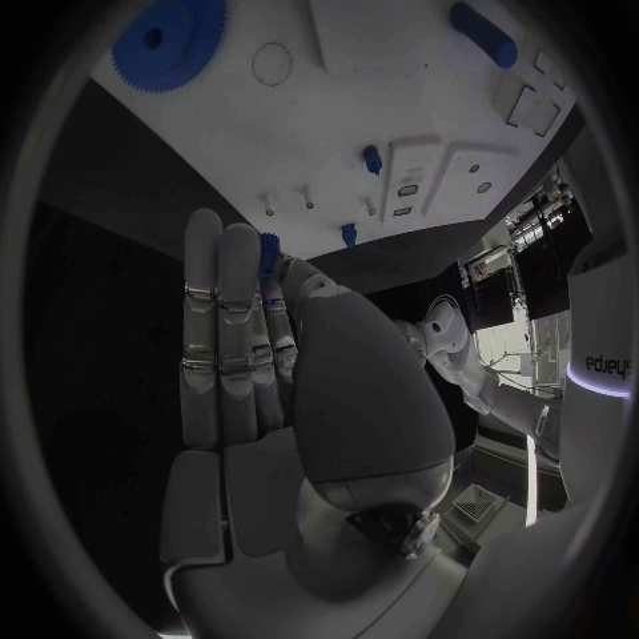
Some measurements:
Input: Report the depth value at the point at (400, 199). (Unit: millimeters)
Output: about 179 millimeters
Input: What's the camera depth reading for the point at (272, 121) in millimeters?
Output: about 93 millimeters
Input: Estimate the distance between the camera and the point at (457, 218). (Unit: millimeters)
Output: about 228 millimeters
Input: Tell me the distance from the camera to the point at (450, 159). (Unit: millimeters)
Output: about 120 millimeters
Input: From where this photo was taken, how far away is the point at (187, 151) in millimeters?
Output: about 89 millimeters
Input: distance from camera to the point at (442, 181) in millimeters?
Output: about 149 millimeters
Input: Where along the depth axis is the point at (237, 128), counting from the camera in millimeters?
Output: about 90 millimeters
